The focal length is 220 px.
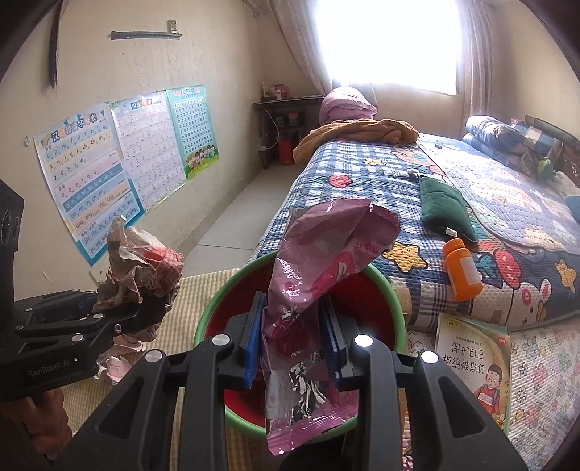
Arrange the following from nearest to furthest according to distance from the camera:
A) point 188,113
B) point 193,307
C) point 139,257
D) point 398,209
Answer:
1. point 139,257
2. point 193,307
3. point 398,209
4. point 188,113

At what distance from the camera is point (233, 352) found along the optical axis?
0.07m

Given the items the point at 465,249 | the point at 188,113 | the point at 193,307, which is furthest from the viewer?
the point at 188,113

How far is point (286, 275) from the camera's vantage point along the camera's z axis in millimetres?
108

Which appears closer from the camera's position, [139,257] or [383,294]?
[139,257]

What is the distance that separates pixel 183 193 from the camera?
3.932 ft

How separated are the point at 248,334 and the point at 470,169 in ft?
4.02

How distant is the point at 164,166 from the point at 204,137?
44.2 centimetres

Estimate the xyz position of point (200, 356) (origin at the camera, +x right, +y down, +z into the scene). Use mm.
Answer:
(-32, 39, 67)

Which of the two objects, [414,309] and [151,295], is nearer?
[151,295]

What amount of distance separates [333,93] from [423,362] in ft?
7.29

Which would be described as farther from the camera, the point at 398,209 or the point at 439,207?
the point at 398,209

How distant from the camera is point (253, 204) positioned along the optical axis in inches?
65.33

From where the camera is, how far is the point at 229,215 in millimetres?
1584

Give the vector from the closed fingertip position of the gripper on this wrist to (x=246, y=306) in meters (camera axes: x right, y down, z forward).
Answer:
(-0.068, 0.057, 0.196)

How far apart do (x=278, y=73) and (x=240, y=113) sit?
84.7 cm

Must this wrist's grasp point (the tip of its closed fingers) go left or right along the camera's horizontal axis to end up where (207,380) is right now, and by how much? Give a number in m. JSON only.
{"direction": "left", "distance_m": 0.027}

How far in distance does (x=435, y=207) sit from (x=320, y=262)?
0.52 m

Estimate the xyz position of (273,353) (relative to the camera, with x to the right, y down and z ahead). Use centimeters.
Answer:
(-0.8, 5.3, 9.9)

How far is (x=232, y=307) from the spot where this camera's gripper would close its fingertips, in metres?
0.20

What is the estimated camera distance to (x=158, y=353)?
2.55 inches

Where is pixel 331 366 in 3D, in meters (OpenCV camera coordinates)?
(0.016, 0.047, 0.077)

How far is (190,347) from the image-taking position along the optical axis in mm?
326

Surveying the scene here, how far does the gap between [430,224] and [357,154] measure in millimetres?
606

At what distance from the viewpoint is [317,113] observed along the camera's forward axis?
212.3 cm

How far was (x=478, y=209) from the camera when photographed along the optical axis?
520 millimetres

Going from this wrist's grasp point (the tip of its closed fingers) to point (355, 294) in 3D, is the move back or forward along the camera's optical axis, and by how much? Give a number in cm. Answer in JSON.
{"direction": "forward", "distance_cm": 16.6}
